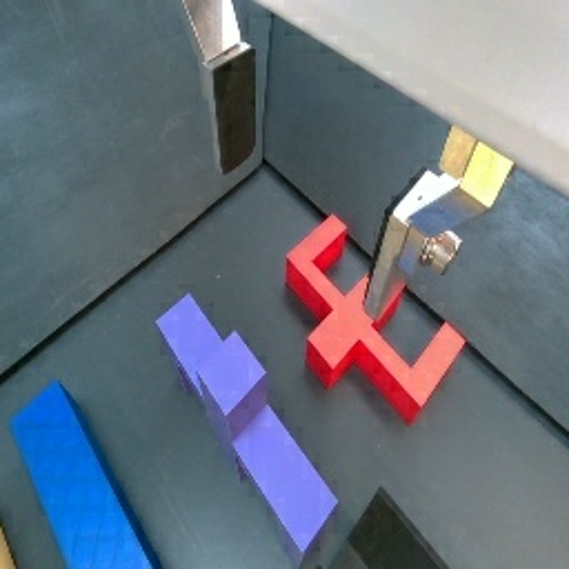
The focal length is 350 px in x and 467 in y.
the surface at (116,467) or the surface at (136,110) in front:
surface at (116,467)
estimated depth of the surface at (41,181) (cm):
31
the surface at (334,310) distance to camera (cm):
31
